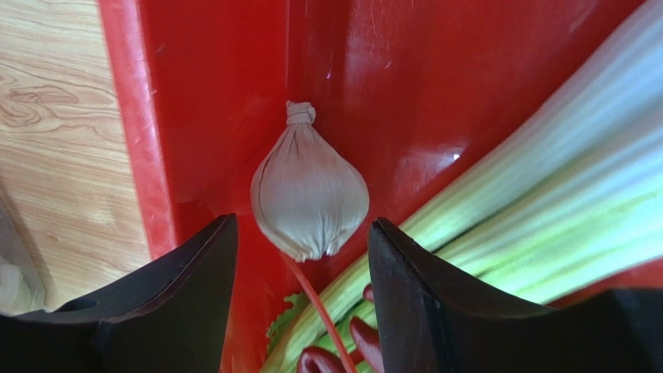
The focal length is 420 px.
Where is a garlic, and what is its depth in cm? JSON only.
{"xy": [308, 192], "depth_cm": 15.1}
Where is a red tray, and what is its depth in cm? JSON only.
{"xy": [424, 36], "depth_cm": 14.6}
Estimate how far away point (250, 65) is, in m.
0.145
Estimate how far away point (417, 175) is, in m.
0.174
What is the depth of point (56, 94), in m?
0.231
